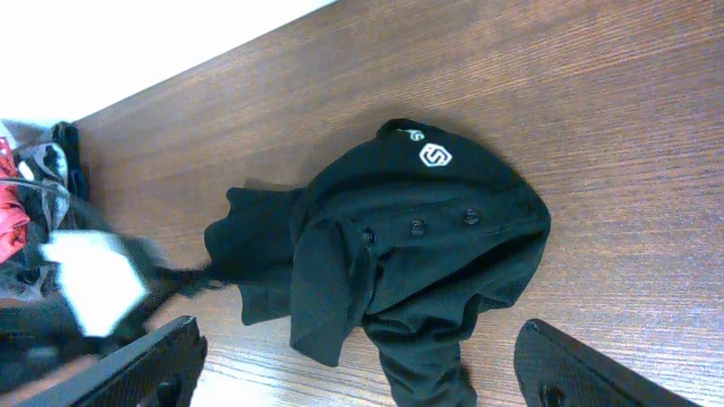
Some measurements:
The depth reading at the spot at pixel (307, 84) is 16.2 inches.
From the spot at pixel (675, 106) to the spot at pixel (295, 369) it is 15.9 inches.
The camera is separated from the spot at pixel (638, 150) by 10.2 inches.
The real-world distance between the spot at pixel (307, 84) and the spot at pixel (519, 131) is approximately 9.2 inches.
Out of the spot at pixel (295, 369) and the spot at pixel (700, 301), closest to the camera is the spot at pixel (700, 301).
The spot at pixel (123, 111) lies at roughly 23.7 inches from the camera.
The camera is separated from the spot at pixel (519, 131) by 11.7 inches.
